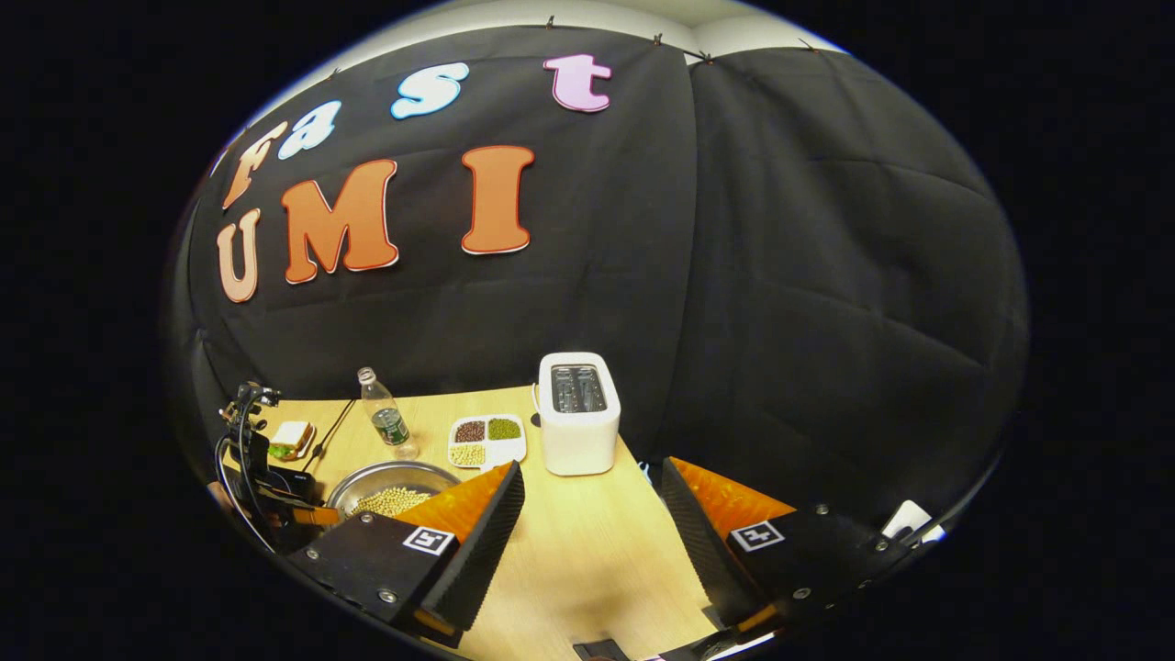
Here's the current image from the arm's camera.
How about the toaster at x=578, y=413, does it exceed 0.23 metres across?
no

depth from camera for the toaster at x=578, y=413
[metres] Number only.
0.409

